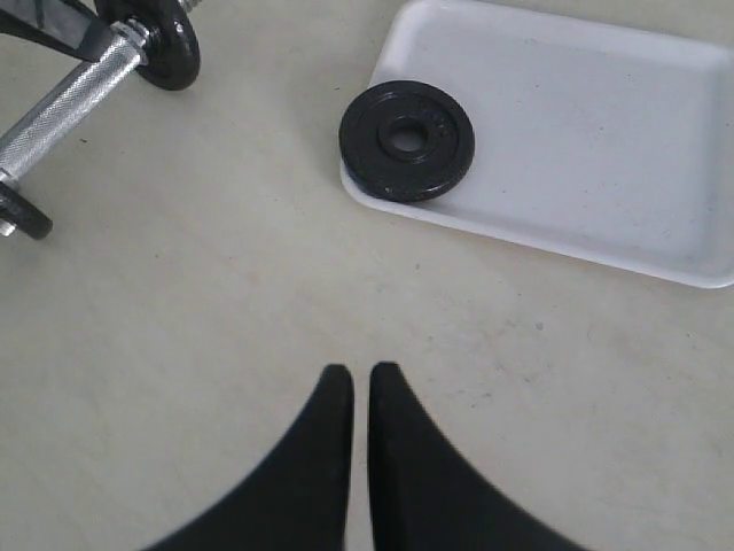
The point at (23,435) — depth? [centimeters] 32.6
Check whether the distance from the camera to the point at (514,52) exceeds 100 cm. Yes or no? no
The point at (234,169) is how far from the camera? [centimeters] 39.9
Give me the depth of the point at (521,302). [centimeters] 34.5
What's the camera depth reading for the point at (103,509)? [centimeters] 30.7
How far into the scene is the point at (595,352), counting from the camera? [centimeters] 33.0
